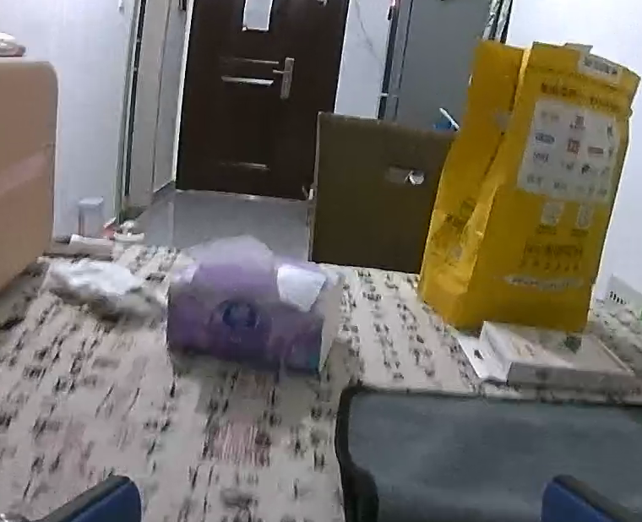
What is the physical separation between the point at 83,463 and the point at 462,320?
1.409ft

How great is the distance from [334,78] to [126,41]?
1785mm

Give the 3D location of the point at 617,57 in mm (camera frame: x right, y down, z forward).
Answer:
(950, -682, 1818)

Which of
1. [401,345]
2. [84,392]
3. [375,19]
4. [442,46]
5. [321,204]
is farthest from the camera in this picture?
[375,19]

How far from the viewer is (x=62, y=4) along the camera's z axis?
2.568 m

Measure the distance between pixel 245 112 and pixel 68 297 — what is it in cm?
432.3

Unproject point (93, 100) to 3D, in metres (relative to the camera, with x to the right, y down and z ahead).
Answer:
(-1.152, -0.835, 3.000)

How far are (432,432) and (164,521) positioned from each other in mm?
191

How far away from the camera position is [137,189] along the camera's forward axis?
13.643 feet

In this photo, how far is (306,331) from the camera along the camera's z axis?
50.2 centimetres

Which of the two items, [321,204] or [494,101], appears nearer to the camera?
[494,101]

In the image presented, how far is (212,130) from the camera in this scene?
4.805 metres

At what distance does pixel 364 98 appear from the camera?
15.320ft

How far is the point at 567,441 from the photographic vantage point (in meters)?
0.424

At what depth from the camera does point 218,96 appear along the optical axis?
4.746 meters

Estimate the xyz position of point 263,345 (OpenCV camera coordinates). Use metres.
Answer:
(-0.047, 0.068, 0.512)

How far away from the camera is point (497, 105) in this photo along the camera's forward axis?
25.40 inches

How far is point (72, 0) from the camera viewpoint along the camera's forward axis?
257.5cm

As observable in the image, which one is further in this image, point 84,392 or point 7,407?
point 84,392

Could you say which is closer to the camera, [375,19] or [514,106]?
[514,106]

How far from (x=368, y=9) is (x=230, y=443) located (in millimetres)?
4632

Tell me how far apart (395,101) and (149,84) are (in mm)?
1812

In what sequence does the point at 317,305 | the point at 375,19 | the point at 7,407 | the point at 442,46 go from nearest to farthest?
the point at 7,407 → the point at 317,305 → the point at 442,46 → the point at 375,19
